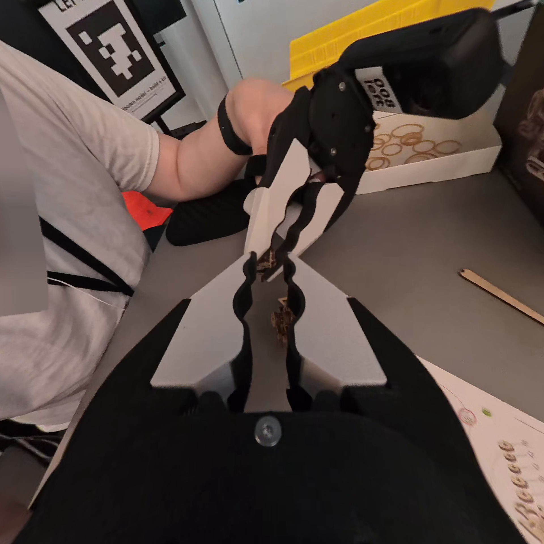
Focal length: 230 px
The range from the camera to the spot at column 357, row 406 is 5.8 cm.
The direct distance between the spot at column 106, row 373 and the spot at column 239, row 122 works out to 35.4 cm.
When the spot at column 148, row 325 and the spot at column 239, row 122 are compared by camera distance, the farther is the spot at column 148, row 325.
